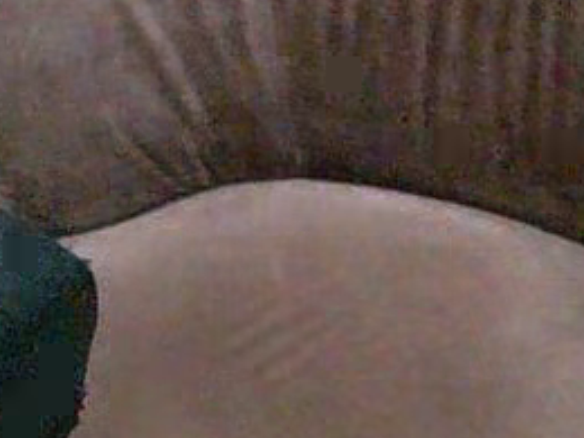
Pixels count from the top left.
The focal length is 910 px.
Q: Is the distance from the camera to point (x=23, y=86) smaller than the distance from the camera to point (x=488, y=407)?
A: No.
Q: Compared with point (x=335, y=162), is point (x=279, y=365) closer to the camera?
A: Yes.
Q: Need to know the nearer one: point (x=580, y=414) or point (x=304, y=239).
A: Point (x=580, y=414).
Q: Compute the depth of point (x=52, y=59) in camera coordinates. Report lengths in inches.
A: 30.6 in.
